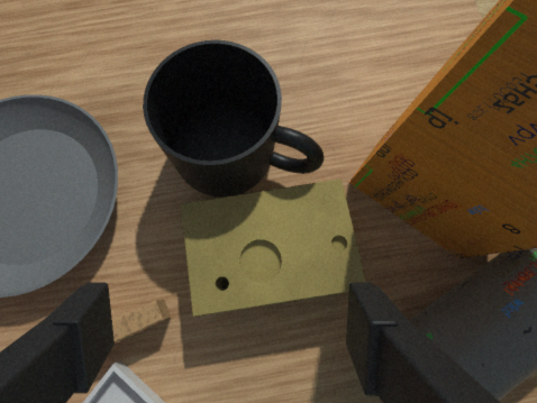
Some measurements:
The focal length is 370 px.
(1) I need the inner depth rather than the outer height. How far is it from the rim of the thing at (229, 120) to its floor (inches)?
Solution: 3
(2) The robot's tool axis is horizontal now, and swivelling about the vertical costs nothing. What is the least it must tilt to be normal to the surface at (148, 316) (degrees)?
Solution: 90
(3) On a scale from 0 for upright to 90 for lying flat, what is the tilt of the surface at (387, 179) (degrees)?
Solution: 0
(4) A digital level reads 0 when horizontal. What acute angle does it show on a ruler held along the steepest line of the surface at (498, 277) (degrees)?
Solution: 58
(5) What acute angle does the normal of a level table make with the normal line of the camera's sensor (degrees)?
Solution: 13
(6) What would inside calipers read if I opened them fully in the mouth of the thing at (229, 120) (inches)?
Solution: 3
